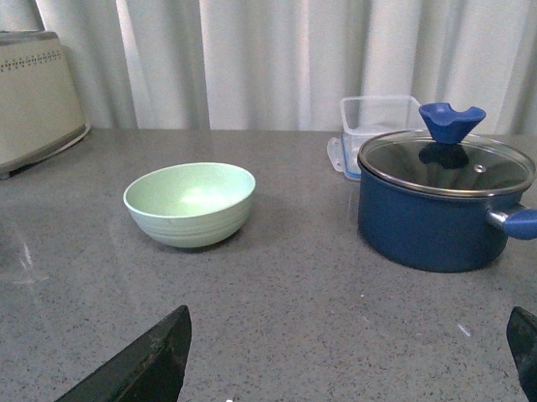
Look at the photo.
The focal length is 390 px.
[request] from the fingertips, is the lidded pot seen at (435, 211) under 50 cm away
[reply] Yes.
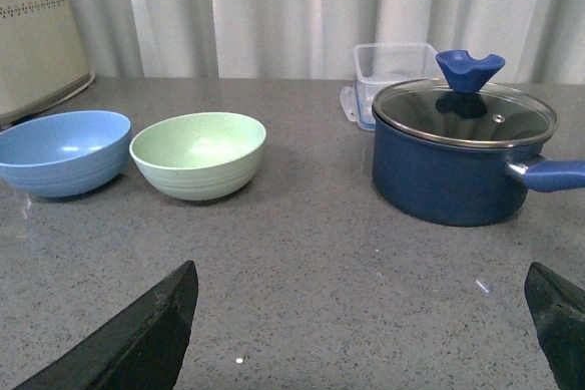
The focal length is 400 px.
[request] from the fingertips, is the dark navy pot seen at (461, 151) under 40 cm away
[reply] Yes.
